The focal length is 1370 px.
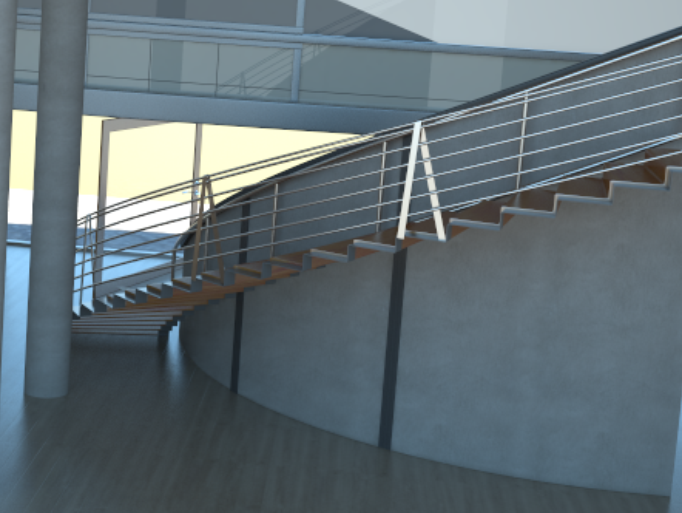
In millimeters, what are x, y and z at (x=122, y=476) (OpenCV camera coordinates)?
(-1591, 1592, 10048)

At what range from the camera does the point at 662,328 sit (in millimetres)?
10358

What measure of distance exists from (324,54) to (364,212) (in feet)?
15.1

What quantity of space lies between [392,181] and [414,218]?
1.10ft

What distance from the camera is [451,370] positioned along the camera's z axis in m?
10.7

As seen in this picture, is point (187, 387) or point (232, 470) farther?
point (187, 387)

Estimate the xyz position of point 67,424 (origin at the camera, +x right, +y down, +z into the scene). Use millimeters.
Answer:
(-2200, 1339, 11031)

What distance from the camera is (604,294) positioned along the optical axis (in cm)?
1034

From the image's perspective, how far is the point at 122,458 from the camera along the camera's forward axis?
10410 mm

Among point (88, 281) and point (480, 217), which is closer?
point (480, 217)

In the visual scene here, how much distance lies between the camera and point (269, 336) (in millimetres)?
11738

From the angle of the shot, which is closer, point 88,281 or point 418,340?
point 418,340

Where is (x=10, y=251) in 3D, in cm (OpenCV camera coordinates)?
(-414, -7, 1699)

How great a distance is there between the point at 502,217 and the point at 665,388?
7.42 feet

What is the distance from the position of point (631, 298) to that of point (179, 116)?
6.26 m

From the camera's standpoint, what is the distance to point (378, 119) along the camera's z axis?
15.0 metres

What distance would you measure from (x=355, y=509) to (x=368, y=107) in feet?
20.3

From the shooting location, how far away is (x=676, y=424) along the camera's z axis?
10502 millimetres

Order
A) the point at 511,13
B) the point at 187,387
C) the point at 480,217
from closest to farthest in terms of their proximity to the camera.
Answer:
the point at 480,217, the point at 187,387, the point at 511,13

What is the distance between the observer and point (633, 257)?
10.3 metres

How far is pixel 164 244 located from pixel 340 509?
7.09 m

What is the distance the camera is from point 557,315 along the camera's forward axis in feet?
34.2

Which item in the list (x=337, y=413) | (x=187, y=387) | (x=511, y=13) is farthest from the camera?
(x=511, y=13)
